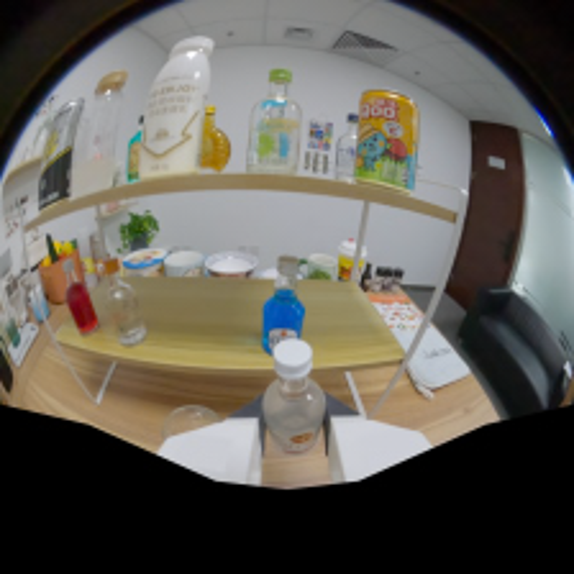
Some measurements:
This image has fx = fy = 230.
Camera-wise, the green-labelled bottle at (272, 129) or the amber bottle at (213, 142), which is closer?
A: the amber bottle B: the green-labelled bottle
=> B: the green-labelled bottle
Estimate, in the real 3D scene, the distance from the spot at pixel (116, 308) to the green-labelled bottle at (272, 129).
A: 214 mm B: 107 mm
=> A: 214 mm
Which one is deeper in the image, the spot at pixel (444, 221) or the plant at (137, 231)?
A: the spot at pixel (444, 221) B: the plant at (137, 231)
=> A: the spot at pixel (444, 221)
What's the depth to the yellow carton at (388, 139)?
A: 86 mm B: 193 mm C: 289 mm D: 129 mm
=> D: 129 mm
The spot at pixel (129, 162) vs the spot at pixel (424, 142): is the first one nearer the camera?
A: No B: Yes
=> B: Yes
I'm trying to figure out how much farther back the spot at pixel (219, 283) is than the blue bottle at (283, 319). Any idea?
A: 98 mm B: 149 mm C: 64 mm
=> B: 149 mm
